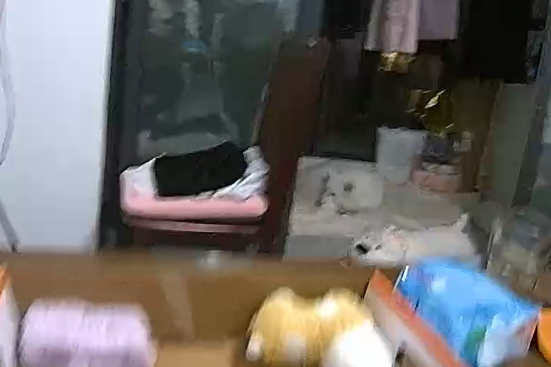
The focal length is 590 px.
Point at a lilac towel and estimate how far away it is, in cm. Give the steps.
Pixel: (77, 340)
Opposite edges: (21, 337), (154, 346)
Apparent span = sqrt((154 - 21)^2 + (346 - 337)^2) = 133 px
Physical span ≈ 10.2 cm
Depth = focal length * physical span / apparent span = 590 * 10.2 / 133 = 45.2 cm
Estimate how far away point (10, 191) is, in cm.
183.8
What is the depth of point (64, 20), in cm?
166.3
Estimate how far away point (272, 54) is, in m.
1.951
